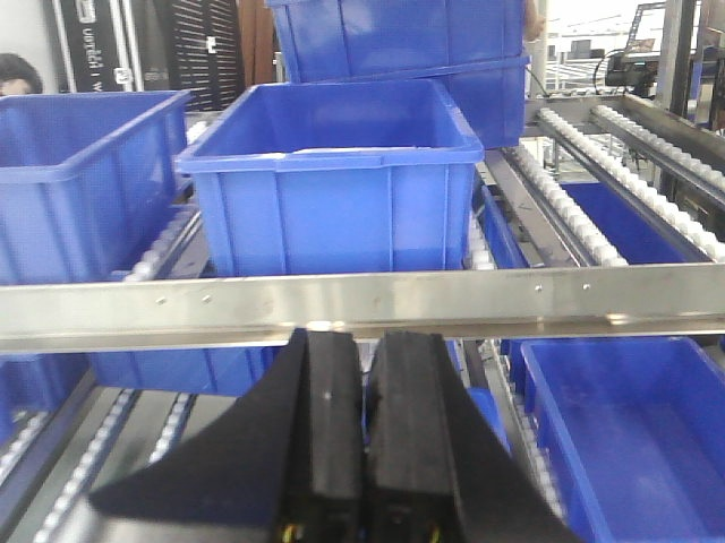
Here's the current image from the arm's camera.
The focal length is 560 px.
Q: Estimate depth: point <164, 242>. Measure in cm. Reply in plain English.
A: In camera coordinates, point <164, 242> has a depth of 82.4 cm.
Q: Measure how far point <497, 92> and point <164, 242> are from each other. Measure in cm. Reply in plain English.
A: Point <497, 92> and point <164, 242> sit about 66.1 cm from each other.
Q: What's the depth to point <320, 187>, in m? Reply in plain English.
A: The range from the camera to point <320, 187> is 0.641 m.
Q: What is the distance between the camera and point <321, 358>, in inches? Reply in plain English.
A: From the lens, point <321, 358> is about 4.3 in away.
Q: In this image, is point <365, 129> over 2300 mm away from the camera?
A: no
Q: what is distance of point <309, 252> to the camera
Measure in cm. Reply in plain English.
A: Point <309, 252> lies at roughly 68.5 cm from the camera.
